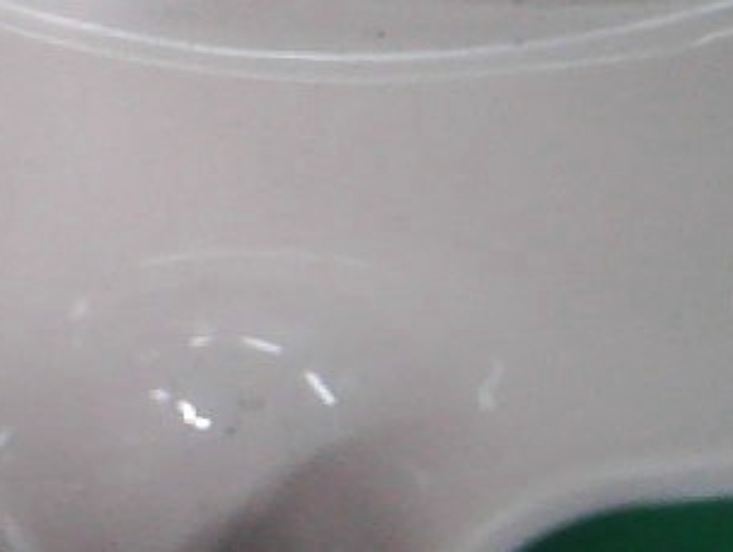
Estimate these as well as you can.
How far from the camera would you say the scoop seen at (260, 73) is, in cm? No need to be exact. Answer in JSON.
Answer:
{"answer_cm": 13}
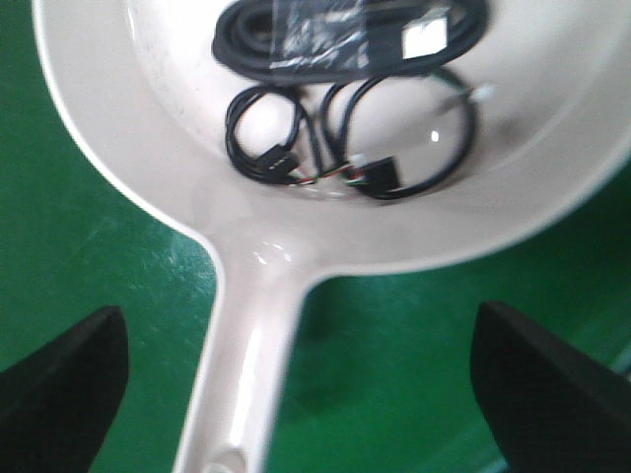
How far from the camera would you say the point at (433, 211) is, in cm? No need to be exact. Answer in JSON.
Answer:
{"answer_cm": 19}
